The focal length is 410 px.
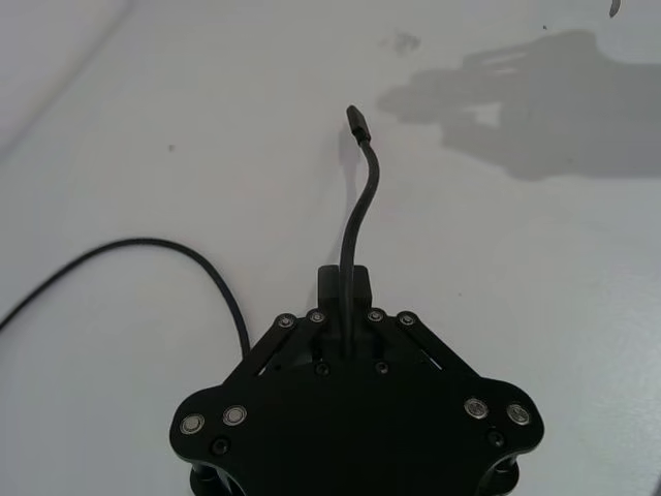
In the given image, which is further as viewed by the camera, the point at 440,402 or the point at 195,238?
the point at 195,238

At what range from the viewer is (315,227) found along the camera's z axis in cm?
23.9

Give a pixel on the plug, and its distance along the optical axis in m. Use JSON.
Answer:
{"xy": [356, 123], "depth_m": 0.247}

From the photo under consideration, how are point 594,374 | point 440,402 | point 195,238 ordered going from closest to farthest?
point 440,402, point 594,374, point 195,238

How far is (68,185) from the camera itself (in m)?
0.28

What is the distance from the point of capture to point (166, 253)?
0.24m

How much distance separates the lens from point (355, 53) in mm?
298

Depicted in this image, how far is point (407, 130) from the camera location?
261 millimetres

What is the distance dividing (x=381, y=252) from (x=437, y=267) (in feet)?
0.10

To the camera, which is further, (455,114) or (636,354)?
(455,114)

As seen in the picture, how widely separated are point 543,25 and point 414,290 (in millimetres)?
222

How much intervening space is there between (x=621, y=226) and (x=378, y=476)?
205 mm

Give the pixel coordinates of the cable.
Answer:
(356, 207)

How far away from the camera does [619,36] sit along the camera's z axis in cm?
27.3

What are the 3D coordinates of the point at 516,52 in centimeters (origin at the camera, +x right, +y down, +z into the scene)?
(12.9, -13.6, 27.8)

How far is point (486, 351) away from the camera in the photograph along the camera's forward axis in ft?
0.64

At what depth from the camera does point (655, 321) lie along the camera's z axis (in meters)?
0.19

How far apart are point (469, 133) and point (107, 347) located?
0.25 m

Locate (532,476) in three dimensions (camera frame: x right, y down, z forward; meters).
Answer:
(0.087, 0.097, 0.172)
